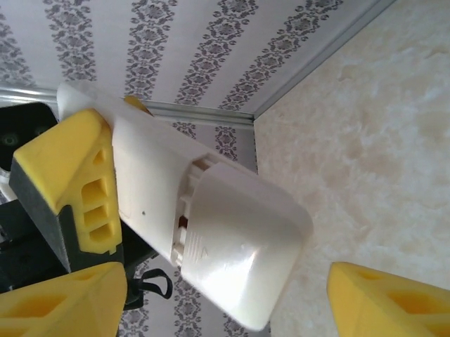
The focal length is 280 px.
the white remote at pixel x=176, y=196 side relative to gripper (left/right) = left
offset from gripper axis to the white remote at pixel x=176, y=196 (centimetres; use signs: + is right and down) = -1.8, -2.3
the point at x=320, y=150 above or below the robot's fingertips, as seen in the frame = above
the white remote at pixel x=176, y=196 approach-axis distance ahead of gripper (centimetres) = 1.4
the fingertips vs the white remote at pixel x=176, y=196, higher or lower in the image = lower
